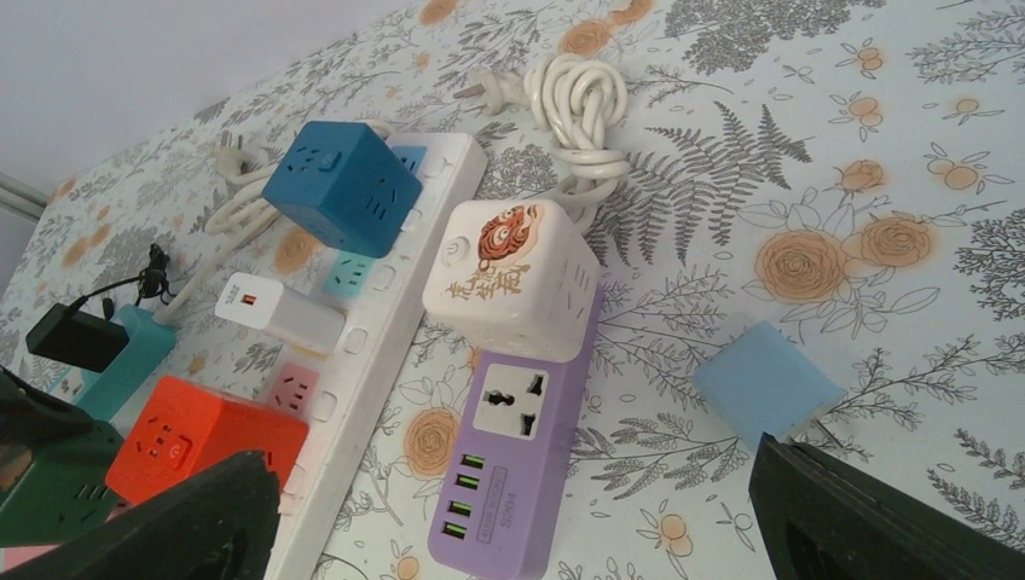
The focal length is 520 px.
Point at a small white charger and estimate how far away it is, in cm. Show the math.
Location: (261, 305)
Opposite edges: (224, 289), (339, 333)
Size in the image = sqrt((339 - 224)^2 + (333 - 289)^2) = 123 px
Physical size ≈ 6.9 cm
Depth = focal length * physical size / size in the image = 520 * 6.9 / 123 = 29.2 cm
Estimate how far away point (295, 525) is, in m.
0.274
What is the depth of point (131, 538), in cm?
6.3
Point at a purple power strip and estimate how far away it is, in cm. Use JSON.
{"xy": [492, 526], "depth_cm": 22.9}
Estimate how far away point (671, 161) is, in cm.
31.0
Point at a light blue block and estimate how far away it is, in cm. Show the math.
Location: (763, 386)
Opposite edges: (730, 345), (803, 428)
Size in the image = sqrt((803 - 730)^2 + (428 - 345)^2) = 111 px
Physical size ≈ 4.3 cm
Depth = focal length * physical size / size in the image = 520 * 4.3 / 111 = 20.1 cm
